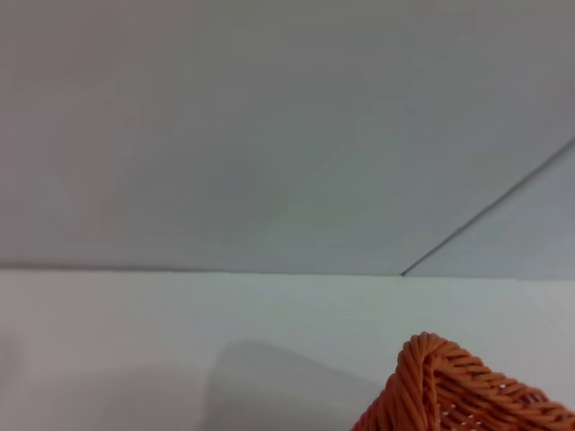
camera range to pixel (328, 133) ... 28.0 centimetres.
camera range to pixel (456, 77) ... 26.9 centimetres.
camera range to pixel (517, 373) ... 46.2 centimetres.
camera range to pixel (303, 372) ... 36.0 centimetres.
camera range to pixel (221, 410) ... 32.2 centimetres.
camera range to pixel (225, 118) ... 25.3 centimetres.
